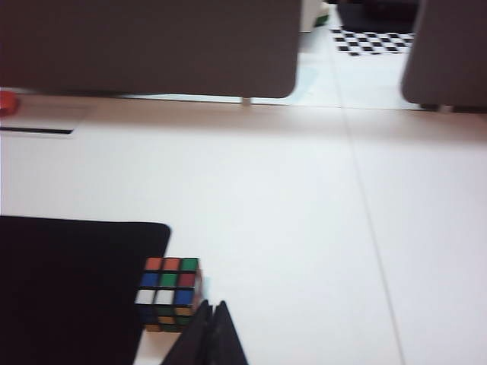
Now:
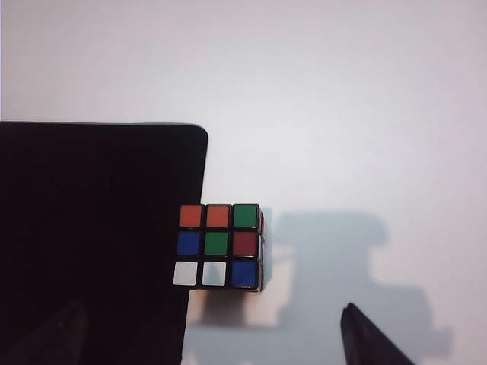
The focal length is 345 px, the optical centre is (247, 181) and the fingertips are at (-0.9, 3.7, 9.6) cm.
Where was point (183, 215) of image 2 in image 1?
[148, 263]
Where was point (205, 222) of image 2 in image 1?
[162, 267]
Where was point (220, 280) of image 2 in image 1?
[168, 301]
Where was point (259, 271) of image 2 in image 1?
[194, 296]
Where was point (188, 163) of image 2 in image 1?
[154, 247]
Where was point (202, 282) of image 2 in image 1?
[156, 302]
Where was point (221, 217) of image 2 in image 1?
[173, 265]
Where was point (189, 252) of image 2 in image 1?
[149, 284]
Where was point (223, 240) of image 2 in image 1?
[173, 278]
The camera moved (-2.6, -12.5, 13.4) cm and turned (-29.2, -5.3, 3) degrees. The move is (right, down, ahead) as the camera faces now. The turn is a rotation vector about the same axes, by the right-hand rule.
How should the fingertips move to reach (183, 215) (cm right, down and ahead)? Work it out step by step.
In image 1: (148, 263)
Lens distortion: small
Without the rotation = (148, 263) rotated by (29.2, 5.3, -3) degrees = (181, 88)
Parallax in y = 88 - 215 = -127 px
Pixels from centre = 88 - 181 = -93 px
Depth = (focal length · move down - pixels from centre · move ahead) / parallax = (345 · (-12.5) - (-93) · 13.4) / (-127) = (-4312.5 - (-1246.2)) / (-127) = -3066.3 / (-127) = 24.1 cm
Right of the camera = (x - centre x) · depth / focal length = (183 - 247) · 24.1 / 345 = -4.5 cm
Down from the camera = (y - centre y) · depth / focal length = (215 - 181) · 24.1 / 345 = 2.4 cm
Offset = (right, down, depth) - fingertips = (-4.5, 2.4, 24.1) - (-0.9, 3.7, 9.6) = (-3.6, -1.3, 14.5) cm
If I closed now, would that point be between the fingertips? no
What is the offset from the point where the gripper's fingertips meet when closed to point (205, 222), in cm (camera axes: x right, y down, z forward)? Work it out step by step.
In image 1: (162, 267)
Lens distortion: small
Without the rotation = (162, 267) rotated by (29.2, 5.3, -3) degrees = (195, 91)
Parallax in y = 91 - 222 = -131 px
Pixels from centre = 91 - 181 = -90 px
Depth = (focal length · move down - pixels from centre · move ahead) / parallax = (345 · (-12.5) - (-90) · 13.4) / (-131) = (-4312.5 - (-1206)) / (-131) = -3106.5 / (-131) = 23.7 cm
Right of the camera = (x - centre x) · depth / focal length = (205 - 247) · 23.7 / 345 = -2.9 cm
Down from the camera = (y - centre y) · depth / focal length = (222 - 181) · 23.7 / 345 = 2.8 cm
Offset = (right, down, depth) - fingertips = (-2.9, 2.8, 23.7) - (-0.9, 3.7, 9.6) = (-2.0, -0.9, 14.1) cm
If I closed now, would that point be between the fingertips? no
